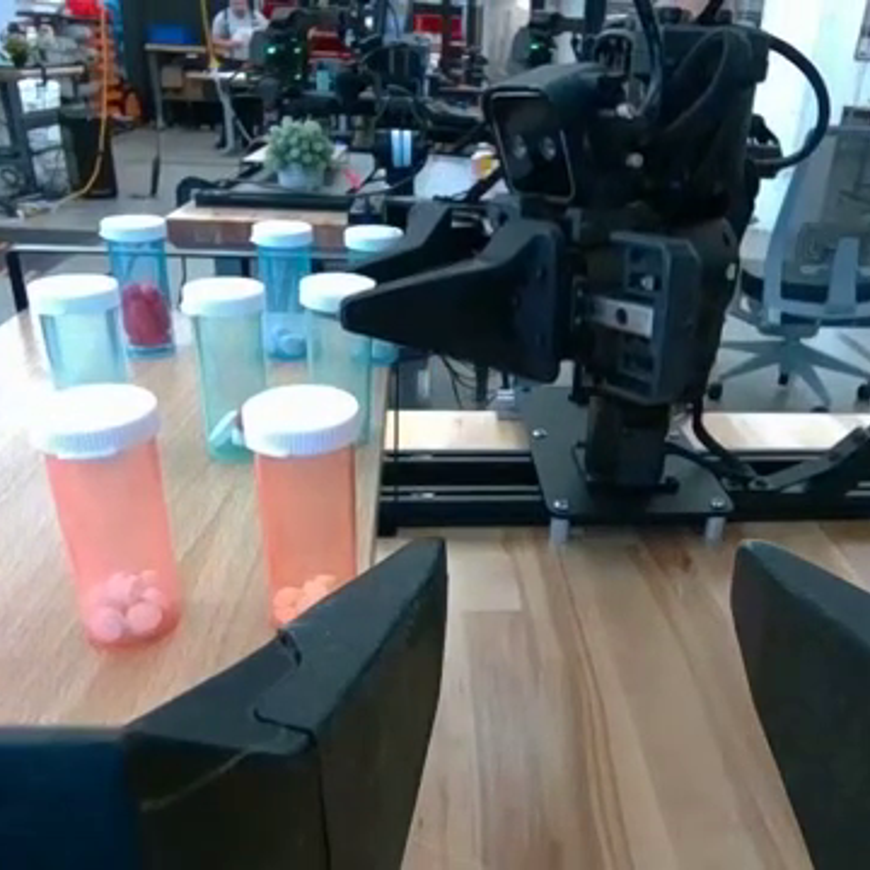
Prompt: In this wrist-cam shot, is the pink bottles @ (107, 523) right of the fingers? Answer yes or no.
Response: no

Prompt: How far does the hand need to go straight ahead to be even with the pink bottles @ (107, 523), in inches? Leave out the unit.
Response: 2.6

